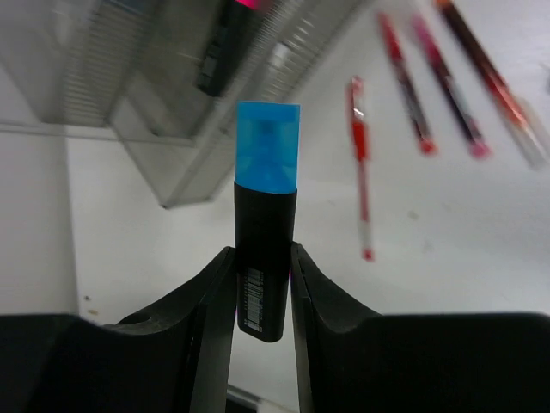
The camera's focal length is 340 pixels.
Prompt: Depth to the spot at (465, 298), please. Tell me briefly.
Response: Close to 250 mm.

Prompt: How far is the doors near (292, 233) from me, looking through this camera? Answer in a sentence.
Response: I can't spot any doors.

Prompt: What depth would a depth sensor at the camera report for the spot at (11, 216)? Answer in a sentence.
Response: The camera is 518 mm from the spot at (11, 216).

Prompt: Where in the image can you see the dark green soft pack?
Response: I can't see the dark green soft pack here.

Prompt: Give the pixel coordinates of a blue-capped marker.
Response: (267, 215)

